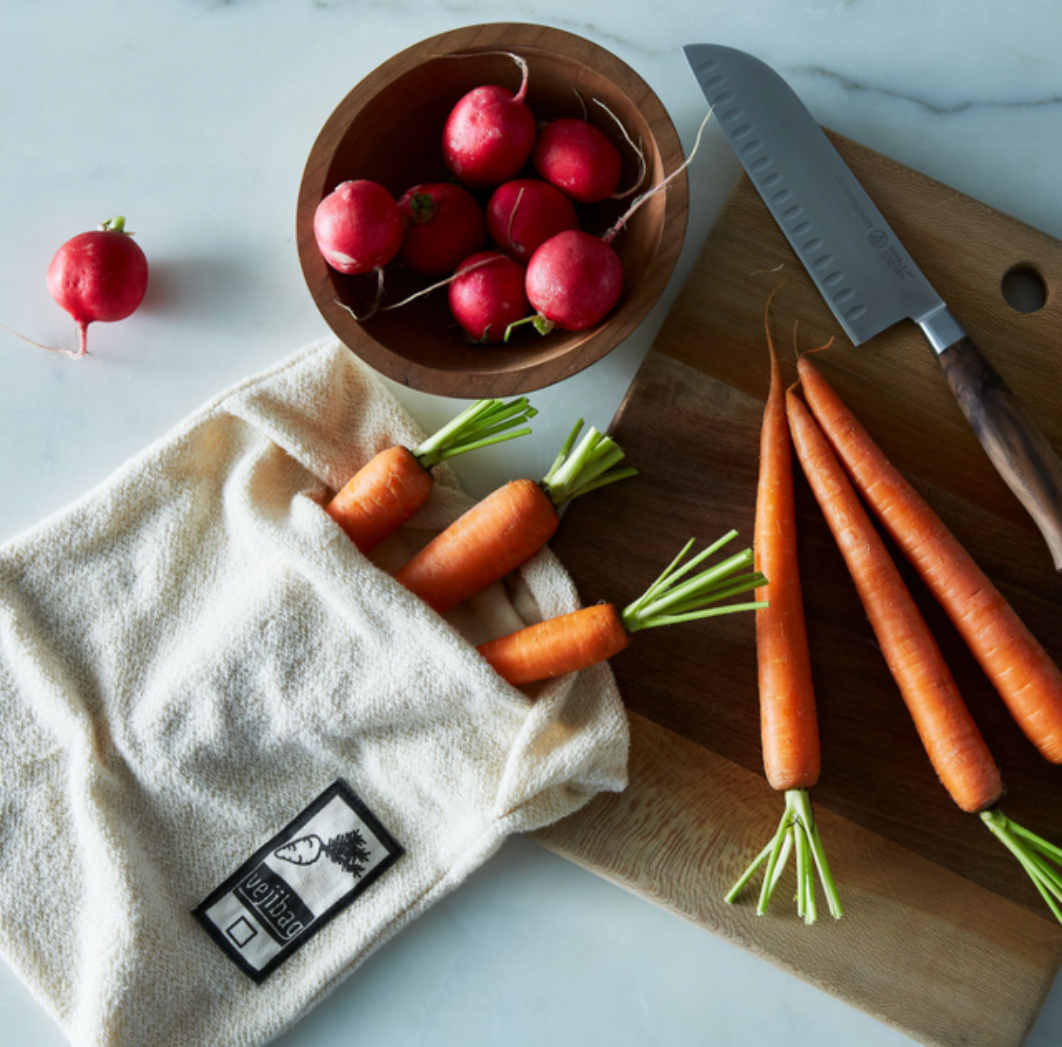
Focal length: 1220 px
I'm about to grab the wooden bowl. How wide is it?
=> 6.5 inches
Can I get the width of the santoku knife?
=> 1.7 inches
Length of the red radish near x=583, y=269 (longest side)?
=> 5.0 inches
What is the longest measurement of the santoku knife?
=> 11.4 inches
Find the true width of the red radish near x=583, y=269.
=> 1.5 inches
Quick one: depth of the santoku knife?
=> 21.9 inches
